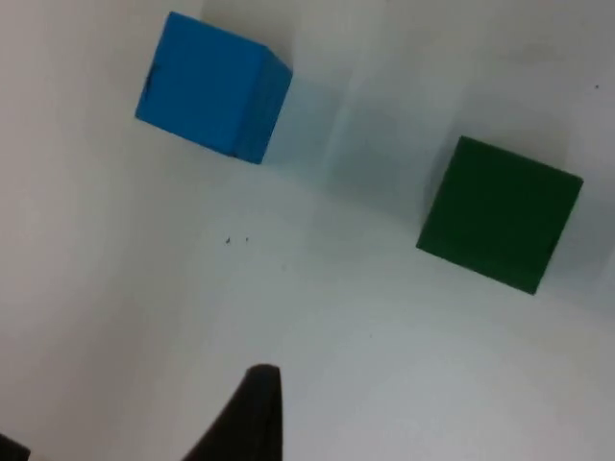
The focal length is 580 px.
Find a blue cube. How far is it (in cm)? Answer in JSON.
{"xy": [212, 86], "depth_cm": 25.6}
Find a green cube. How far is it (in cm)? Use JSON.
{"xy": [501, 213], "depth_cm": 23.3}
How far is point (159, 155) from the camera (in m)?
0.32
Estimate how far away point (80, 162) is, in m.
0.33
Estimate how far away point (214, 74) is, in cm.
25.6
